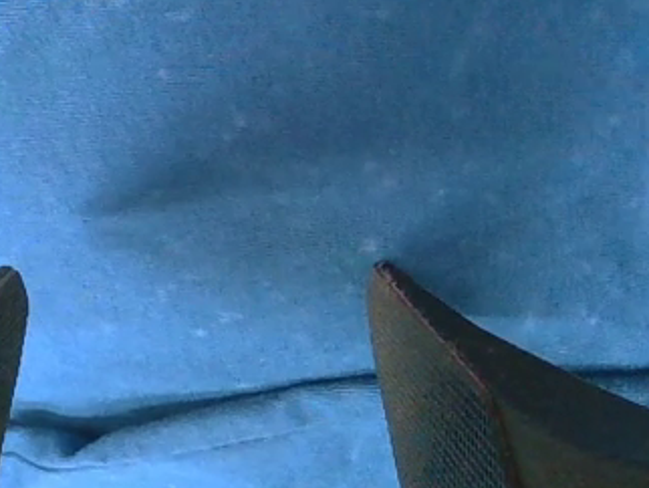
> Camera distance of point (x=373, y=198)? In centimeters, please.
14.0 centimeters.
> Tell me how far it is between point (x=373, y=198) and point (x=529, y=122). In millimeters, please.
30 millimeters.
